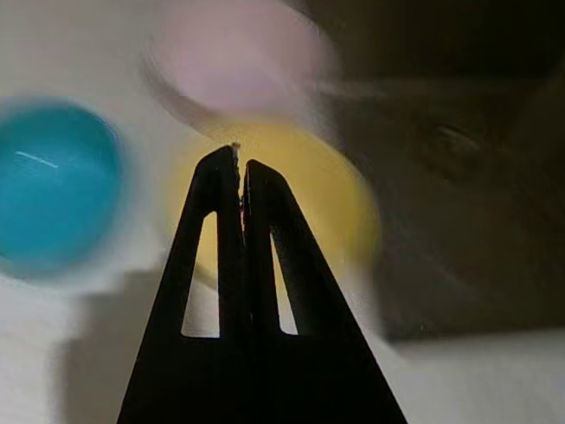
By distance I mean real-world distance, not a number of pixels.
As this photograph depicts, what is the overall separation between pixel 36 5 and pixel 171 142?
18.7 cm

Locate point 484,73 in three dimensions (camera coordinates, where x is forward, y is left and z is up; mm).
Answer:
(518, -169, 119)

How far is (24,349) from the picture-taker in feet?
1.099

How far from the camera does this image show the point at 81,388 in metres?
0.332

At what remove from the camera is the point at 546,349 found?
15.84 inches

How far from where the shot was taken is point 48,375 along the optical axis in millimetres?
332

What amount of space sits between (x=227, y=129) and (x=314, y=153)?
63 millimetres

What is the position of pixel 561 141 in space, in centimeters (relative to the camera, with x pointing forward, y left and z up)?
(49.6, -21.9, 5.7)

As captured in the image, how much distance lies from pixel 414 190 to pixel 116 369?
0.824 feet

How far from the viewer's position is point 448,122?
19.07 inches

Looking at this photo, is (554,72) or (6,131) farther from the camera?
(554,72)

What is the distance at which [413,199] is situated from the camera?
0.442m

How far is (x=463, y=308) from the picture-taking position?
16.03 inches

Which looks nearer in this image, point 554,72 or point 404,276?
point 404,276

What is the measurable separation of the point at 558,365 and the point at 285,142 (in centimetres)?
22.3

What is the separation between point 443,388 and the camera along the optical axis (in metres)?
0.376

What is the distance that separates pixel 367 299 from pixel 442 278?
2.26 inches

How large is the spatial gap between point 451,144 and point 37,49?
343 millimetres

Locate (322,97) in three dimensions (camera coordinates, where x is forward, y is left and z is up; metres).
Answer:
(0.471, -0.031, 0.093)

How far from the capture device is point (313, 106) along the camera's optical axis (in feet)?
1.526
